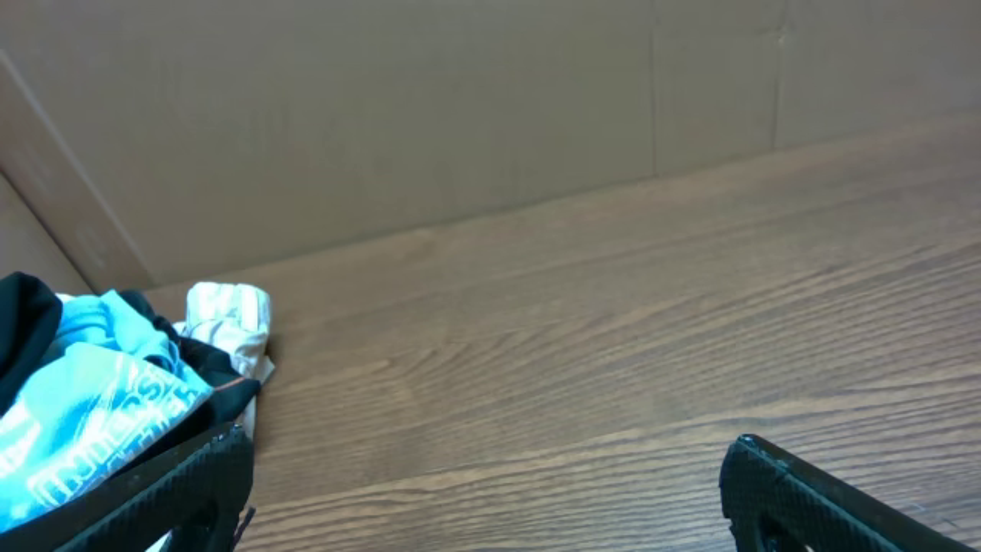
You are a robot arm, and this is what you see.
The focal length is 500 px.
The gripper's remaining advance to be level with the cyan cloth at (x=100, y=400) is 12.4 cm.
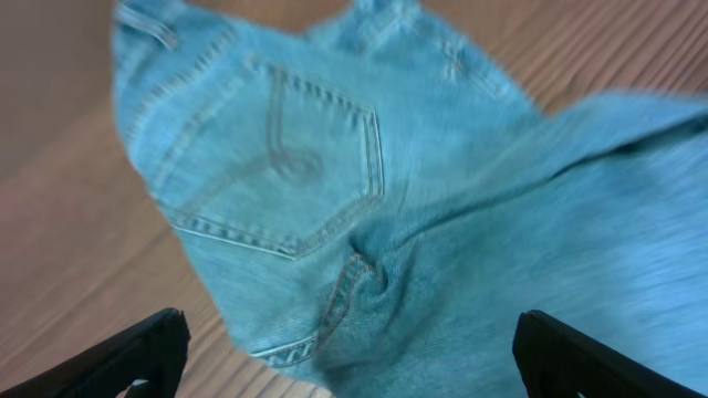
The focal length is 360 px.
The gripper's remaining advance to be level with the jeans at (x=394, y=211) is 13.4 cm.
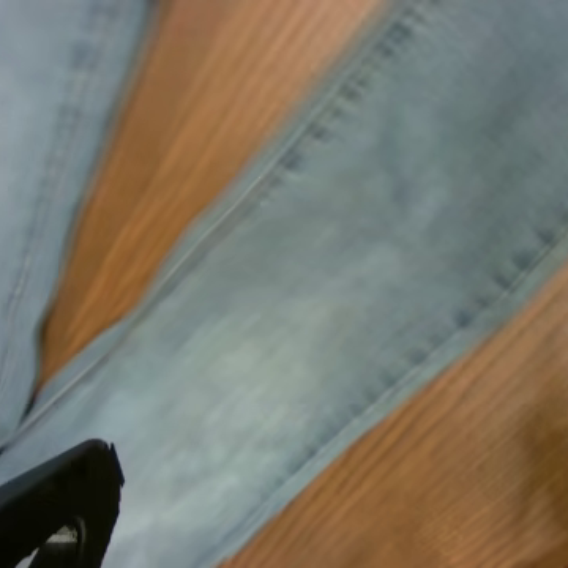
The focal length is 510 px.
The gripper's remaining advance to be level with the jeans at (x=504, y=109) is 18.8 cm.
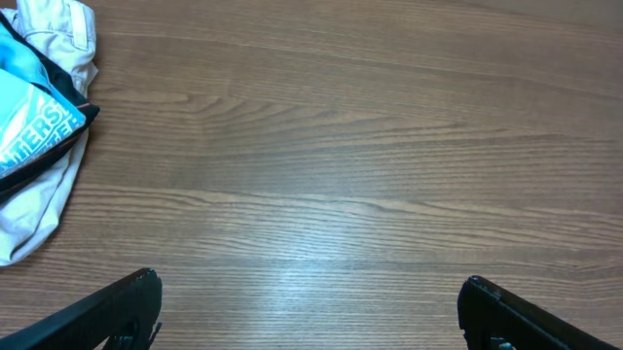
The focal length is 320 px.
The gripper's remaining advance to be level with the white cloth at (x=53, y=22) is 27.3 cm.
